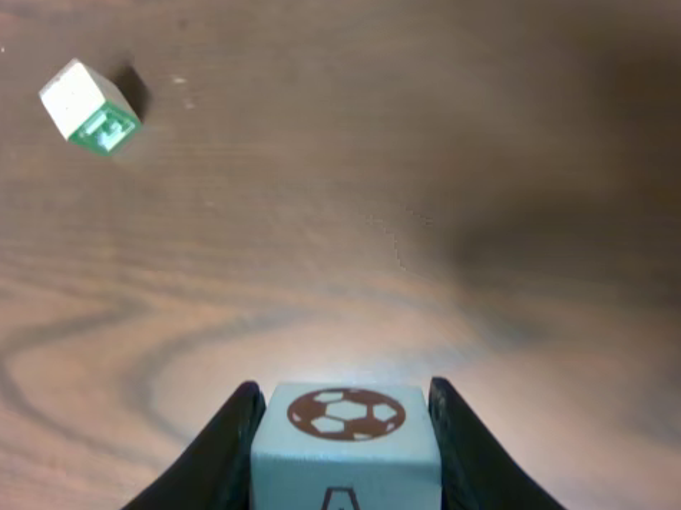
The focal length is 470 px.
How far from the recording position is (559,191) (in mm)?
203

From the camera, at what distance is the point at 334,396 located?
90 mm

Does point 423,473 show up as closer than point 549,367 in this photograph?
Yes

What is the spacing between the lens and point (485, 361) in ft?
0.658

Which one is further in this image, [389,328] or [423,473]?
[389,328]

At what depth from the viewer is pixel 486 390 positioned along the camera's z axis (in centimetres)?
19.9

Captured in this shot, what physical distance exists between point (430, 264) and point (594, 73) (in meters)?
0.112

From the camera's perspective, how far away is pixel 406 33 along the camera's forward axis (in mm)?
231

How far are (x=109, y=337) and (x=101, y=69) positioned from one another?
15.8 cm

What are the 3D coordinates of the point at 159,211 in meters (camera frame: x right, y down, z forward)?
(-0.097, -0.024, 0.249)

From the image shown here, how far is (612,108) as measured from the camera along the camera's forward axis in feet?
0.666

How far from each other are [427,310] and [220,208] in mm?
117

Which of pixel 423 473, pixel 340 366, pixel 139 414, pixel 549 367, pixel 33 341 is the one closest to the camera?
pixel 423 473

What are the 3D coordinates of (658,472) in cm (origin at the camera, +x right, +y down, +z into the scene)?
(12.3, 8.4, 18.0)

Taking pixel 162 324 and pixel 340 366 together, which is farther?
pixel 162 324

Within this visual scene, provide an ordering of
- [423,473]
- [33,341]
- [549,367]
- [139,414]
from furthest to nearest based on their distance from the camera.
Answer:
[33,341] > [139,414] > [549,367] > [423,473]

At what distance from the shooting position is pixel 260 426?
0.256 ft

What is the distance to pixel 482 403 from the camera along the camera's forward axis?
0.652 ft

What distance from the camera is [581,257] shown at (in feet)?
0.648

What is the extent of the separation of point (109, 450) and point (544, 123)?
26.5cm

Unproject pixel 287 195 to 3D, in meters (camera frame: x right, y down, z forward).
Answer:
(-0.027, -0.030, 0.233)

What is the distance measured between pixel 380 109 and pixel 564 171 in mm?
89

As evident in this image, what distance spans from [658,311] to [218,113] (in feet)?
0.744
